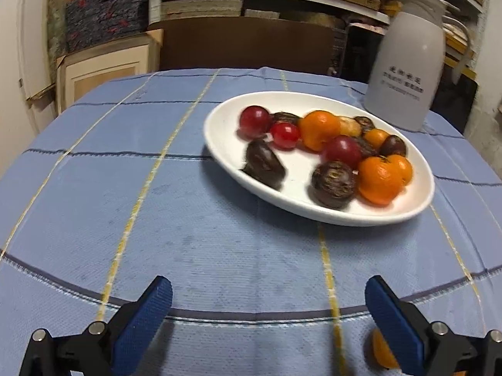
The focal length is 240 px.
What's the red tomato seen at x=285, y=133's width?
32 millimetres.
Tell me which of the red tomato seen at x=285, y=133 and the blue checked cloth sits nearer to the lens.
The blue checked cloth.
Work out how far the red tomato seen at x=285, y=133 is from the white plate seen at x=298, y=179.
56 millimetres.
